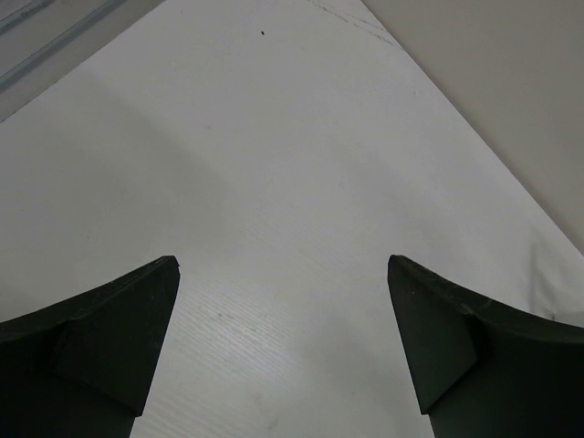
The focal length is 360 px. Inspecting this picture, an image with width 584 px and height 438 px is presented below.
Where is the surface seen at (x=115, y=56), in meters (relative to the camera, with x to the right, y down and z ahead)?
(-0.147, -0.138, 0.290)

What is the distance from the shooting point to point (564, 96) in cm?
51.5

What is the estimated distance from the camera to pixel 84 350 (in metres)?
0.085

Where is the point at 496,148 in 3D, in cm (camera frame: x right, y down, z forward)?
(35.7, -13.4, 62.5)

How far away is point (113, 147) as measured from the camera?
0.270 metres

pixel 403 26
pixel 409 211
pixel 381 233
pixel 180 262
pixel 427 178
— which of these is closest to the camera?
pixel 180 262

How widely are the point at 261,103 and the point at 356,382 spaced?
0.287 meters

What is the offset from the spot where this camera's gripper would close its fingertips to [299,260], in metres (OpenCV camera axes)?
(0.011, 0.018, 0.186)

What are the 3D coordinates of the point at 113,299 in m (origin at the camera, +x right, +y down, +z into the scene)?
(-0.050, 0.021, 0.098)

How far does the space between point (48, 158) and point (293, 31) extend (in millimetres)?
302

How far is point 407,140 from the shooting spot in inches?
19.05

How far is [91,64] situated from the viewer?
0.910ft

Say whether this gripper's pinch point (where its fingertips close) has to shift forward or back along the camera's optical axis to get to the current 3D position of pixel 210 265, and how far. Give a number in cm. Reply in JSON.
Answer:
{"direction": "forward", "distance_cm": 13.7}

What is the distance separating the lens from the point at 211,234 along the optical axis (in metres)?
0.294

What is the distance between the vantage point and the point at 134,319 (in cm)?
11.1

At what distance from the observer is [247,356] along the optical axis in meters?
0.284

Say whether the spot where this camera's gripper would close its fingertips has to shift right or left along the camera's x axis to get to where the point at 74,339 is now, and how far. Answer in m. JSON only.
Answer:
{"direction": "left", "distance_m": 0.045}

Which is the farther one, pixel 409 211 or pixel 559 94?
pixel 559 94

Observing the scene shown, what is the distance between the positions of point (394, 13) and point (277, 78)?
0.258 meters

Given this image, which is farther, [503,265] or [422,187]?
[503,265]

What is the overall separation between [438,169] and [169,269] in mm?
455

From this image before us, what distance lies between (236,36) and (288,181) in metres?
0.163

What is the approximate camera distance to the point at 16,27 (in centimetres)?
27.3

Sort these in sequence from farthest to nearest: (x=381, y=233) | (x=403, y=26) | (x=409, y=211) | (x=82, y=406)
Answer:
(x=403, y=26)
(x=409, y=211)
(x=381, y=233)
(x=82, y=406)

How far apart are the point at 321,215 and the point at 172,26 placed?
0.227 meters

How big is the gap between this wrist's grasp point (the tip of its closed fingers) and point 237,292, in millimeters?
155

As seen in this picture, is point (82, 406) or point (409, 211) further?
point (409, 211)
